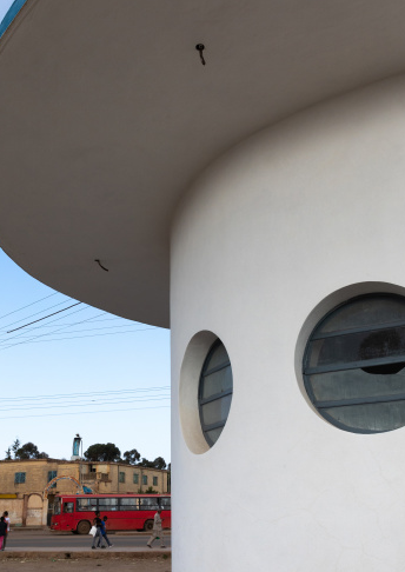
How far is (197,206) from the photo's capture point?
6522mm

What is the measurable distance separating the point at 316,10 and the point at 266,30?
15.2 inches

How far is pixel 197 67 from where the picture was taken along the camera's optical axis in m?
5.09

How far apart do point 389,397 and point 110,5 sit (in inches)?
138

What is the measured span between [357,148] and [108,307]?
671 cm

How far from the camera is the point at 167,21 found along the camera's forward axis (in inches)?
180

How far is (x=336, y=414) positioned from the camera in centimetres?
477

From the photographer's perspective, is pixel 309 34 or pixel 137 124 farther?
pixel 137 124

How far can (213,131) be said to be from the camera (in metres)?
5.90

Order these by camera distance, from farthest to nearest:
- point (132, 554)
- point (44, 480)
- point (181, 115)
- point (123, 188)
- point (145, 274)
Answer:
1. point (44, 480)
2. point (132, 554)
3. point (145, 274)
4. point (123, 188)
5. point (181, 115)

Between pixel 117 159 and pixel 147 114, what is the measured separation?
33.0 inches

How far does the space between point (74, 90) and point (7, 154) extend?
1.32 m

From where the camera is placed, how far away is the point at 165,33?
4683 mm

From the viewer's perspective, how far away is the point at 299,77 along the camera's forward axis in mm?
5159

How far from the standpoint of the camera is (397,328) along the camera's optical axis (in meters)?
4.71

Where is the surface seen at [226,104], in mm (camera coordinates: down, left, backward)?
(-1610, -213, -5512)

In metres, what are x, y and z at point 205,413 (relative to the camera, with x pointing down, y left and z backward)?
(1.32, -0.03, -6.16)

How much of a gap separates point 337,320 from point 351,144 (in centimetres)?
147

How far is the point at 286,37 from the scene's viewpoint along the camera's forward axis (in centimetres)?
474

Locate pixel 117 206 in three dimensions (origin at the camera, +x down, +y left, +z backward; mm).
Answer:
(-943, 1022, -7298)

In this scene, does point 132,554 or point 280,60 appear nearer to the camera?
point 280,60

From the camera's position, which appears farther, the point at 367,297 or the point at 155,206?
the point at 155,206

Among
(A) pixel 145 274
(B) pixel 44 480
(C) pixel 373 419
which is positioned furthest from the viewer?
(B) pixel 44 480
